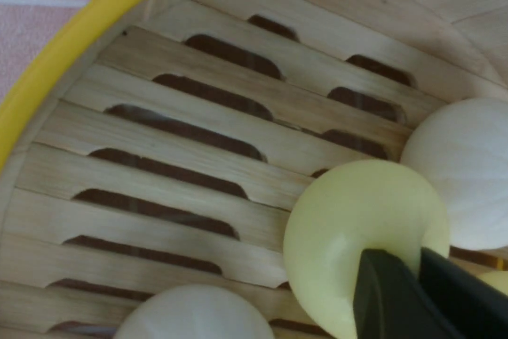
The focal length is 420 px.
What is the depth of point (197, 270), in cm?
14.5
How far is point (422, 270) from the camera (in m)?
0.105
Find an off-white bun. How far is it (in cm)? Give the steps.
Pixel: (469, 165)
Edge pixels: (464, 100), (464, 248)
Apparent size = 248 − 100 = 148 px
Physical size ≈ 5.1 cm
Depth = focal length × physical size / apparent size = 420 × 5.1 / 148 = 14.5 cm
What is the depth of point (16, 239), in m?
0.129
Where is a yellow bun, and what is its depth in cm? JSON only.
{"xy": [350, 221], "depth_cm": 11.0}
